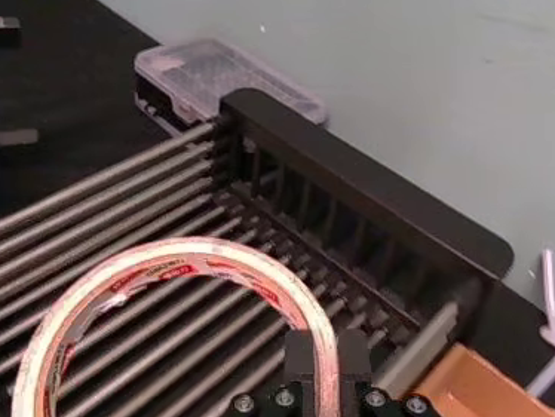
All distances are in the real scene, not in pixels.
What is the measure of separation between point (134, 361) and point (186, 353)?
0.094ft

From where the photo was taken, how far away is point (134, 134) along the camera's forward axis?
50.5 cm

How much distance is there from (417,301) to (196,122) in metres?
0.223

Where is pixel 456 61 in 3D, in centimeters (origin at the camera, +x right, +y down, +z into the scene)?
(11.9, -9.8, 37.8)

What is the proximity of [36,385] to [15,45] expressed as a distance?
0.791ft

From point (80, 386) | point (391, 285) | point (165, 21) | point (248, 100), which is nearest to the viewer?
point (80, 386)

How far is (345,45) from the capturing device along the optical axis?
1.462 ft

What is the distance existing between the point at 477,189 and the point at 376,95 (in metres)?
0.104

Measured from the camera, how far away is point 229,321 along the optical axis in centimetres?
36.1

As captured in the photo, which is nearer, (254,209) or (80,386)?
(80,386)

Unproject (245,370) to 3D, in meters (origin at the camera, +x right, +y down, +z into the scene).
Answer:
(-0.017, 0.090, 0.335)

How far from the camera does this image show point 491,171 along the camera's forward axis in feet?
1.289

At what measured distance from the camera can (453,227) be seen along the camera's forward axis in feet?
1.053

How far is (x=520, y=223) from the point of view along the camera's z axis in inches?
15.50

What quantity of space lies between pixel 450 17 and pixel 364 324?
0.204 m

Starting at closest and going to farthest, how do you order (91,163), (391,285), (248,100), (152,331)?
(152,331)
(391,285)
(248,100)
(91,163)

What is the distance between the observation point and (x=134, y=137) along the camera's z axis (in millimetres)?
502

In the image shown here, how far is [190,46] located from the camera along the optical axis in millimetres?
527

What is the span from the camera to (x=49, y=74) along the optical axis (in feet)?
1.852

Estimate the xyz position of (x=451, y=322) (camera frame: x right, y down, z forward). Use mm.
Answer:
(87, 57, 291)

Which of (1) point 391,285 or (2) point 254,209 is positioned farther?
(2) point 254,209

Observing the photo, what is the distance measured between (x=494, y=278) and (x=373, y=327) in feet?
0.299

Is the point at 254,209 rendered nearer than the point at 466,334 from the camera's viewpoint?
No
